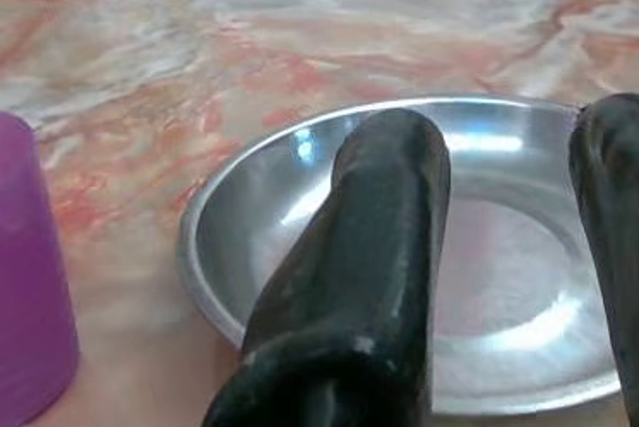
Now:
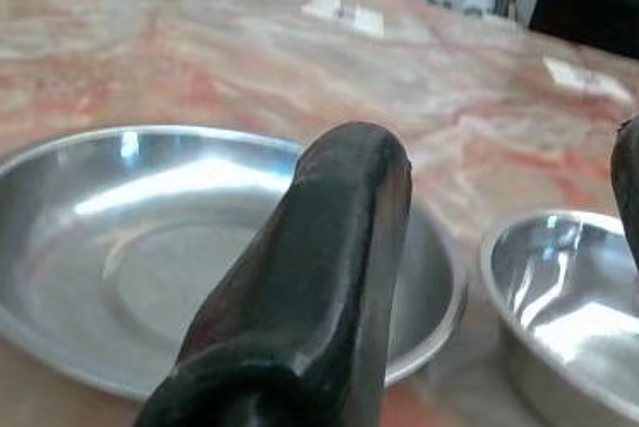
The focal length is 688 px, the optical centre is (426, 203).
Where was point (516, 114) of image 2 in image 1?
out of view
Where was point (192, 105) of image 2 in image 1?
[302, 91]
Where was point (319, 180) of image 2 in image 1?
on the gripper
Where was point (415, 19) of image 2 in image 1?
out of view
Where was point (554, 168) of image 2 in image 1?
out of view
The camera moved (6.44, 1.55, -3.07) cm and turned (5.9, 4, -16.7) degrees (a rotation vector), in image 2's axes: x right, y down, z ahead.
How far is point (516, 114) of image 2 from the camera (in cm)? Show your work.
Same point in image 1: out of view, so can't triangulate
Estimated depth ≈ 62.2 cm
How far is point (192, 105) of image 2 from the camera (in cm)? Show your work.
Same point in image 1: (302, 91)
Lens distortion: small
With the camera's turn undone = (302, 91) rotated by (-5.9, -4, 16.7) degrees = (282, 123)
Disparity in x = 282 − 192 = 90 px
Pixels from centre = 282 − 426 = -144 px
Depth = (focal length × move right − pixels from centre × move ahead) / disparity = (688 × 6.44 − (-144) × (-3.07)) / 90 = (4430.72 − 442.08) / 90 = 3988.64 / 90 = 44.3 cm
